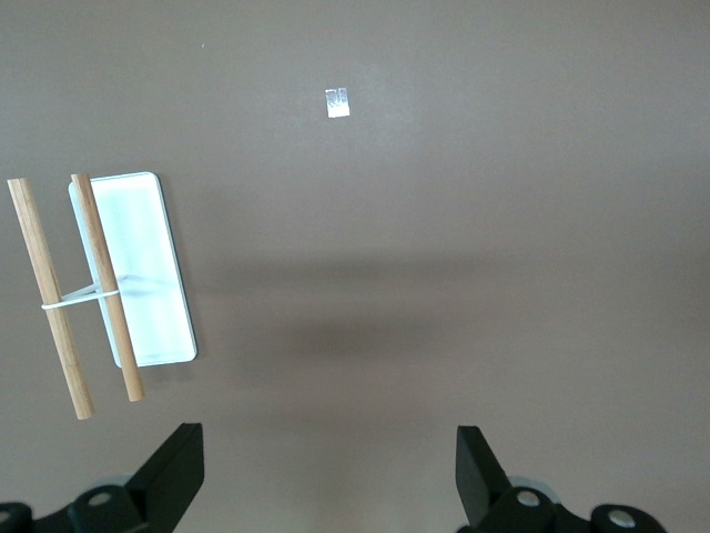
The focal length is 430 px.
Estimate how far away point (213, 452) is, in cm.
59.3
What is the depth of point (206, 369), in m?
0.564
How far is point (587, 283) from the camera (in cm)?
53.5
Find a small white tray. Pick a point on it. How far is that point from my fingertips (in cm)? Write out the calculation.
Where the fingertips would meet: pixel (331, 434), depth ≈ 16.4 cm
Small white tray: pixel (129, 199), depth ≈ 51.0 cm
Forward = object depth - fingertip depth = 51.0 - 16.4 = 34.6 cm
Right of the fingertips ≈ -26.3 cm
Down from the fingertips ≈ -14.8 cm
Distance = sqrt(forward^2 + right^2 + down^2) = sqrt(34.6^2 + (-26.3)^2 + (-14.8)^2) = 45.9 cm
